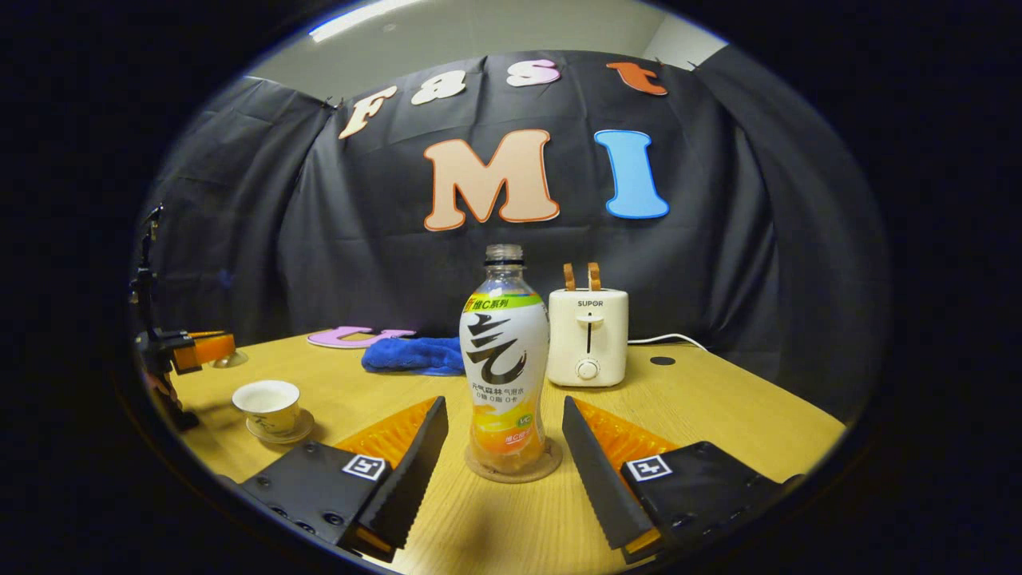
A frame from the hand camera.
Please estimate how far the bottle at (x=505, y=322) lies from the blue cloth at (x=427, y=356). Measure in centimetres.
Roughly 35.2 centimetres
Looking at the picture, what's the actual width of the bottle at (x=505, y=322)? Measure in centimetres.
Roughly 5.4 centimetres
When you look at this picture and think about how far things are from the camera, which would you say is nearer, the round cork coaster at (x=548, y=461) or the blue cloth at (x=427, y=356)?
The round cork coaster
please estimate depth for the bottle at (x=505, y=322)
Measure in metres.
Roughly 0.151 metres
